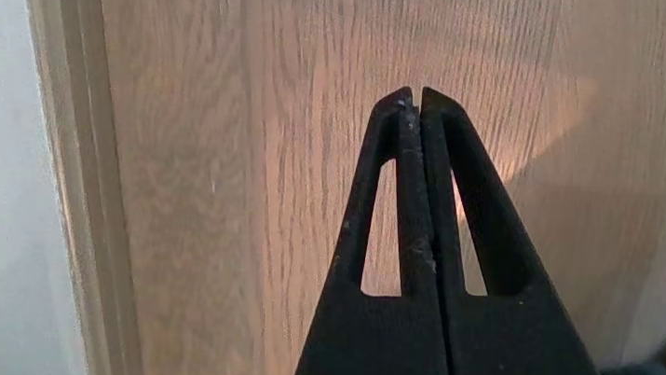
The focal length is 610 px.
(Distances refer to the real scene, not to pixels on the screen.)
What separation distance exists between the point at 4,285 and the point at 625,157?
1.635ft

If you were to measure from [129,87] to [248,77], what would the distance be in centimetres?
10.3

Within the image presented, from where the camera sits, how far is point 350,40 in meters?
0.491

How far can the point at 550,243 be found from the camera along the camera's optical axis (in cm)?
55.9

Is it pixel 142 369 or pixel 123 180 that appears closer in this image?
pixel 123 180

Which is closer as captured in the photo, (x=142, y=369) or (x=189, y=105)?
(x=189, y=105)

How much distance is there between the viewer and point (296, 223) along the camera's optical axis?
57.7cm

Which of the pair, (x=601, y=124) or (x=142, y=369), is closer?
(x=601, y=124)

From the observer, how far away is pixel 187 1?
1.599ft

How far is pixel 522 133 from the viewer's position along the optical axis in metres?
0.514

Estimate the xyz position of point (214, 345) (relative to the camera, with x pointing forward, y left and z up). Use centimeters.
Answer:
(65.6, 12.3, -16.4)

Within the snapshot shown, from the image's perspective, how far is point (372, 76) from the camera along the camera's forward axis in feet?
1.652

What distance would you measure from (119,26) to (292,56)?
0.471ft

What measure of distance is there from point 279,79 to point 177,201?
15.6 cm

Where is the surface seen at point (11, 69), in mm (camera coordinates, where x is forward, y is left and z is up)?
(417, 217, 80)

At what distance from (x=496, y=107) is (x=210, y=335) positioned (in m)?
0.372

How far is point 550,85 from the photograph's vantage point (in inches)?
19.32

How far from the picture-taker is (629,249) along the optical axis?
0.553 m

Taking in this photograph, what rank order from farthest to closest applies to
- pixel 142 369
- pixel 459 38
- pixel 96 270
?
pixel 142 369 > pixel 96 270 > pixel 459 38

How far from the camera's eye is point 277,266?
0.602 m

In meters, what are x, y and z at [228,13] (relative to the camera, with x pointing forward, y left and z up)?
(0.489, 0.085, 0.140)

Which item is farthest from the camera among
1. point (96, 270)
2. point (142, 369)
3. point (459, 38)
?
point (142, 369)

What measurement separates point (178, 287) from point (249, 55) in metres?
0.253
